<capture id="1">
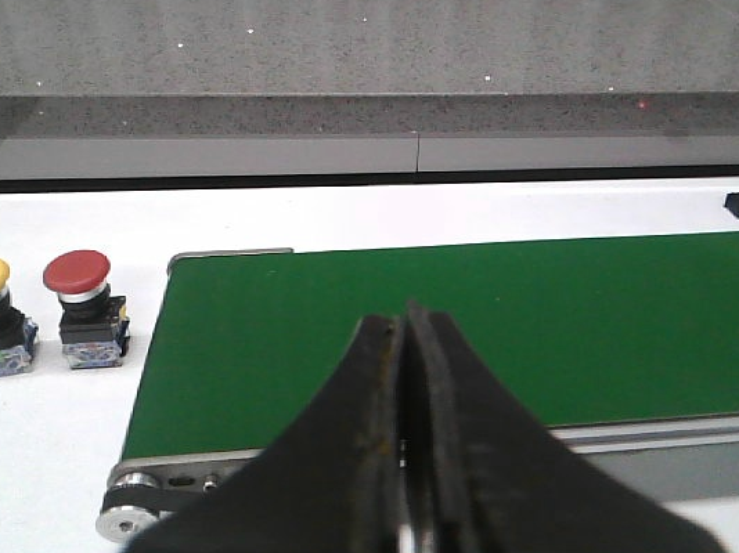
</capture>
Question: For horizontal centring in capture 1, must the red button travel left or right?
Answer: Right

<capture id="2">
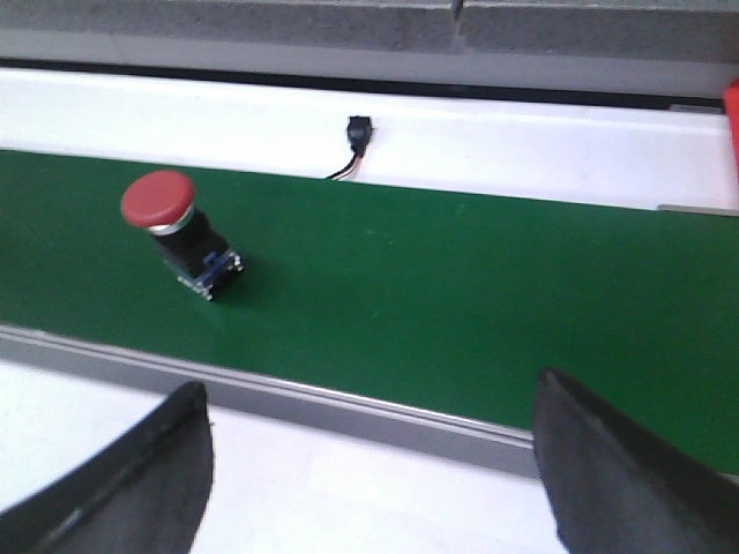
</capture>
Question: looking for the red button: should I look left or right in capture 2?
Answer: Left

